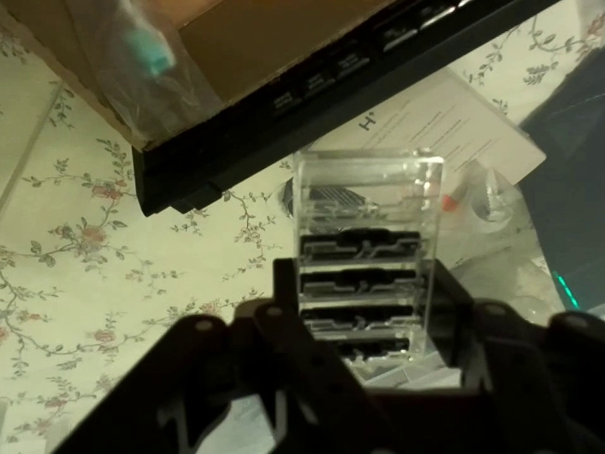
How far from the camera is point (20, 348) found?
0.48 meters

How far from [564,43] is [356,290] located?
0.35 meters

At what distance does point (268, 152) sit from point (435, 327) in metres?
0.13

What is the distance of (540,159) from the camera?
1.301 ft

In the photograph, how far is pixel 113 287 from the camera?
45.3 centimetres

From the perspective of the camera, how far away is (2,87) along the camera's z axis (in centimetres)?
29.6

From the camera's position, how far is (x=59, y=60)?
0.21 meters

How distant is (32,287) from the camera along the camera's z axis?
42.7cm

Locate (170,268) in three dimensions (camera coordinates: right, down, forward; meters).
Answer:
(-0.132, 0.041, 0.455)

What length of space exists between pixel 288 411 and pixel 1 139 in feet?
1.06

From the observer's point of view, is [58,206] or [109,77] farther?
[58,206]

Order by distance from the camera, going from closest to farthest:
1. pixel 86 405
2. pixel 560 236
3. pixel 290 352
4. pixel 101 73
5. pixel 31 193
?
pixel 290 352 < pixel 101 73 < pixel 31 193 < pixel 560 236 < pixel 86 405

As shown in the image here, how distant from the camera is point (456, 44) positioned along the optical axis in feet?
0.73

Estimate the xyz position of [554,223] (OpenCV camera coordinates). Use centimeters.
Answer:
(21.5, -0.3, 40.9)

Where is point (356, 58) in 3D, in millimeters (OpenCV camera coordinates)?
(26, -82, 227)

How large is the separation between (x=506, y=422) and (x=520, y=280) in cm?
57.6

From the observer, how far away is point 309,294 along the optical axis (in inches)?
6.02

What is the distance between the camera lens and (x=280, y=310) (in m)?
0.12

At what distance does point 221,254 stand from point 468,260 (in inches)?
12.39

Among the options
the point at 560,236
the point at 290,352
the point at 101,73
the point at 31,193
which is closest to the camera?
the point at 290,352

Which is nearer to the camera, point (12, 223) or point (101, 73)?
point (101, 73)

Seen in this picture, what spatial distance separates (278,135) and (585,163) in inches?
11.74

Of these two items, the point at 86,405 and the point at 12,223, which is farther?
the point at 86,405
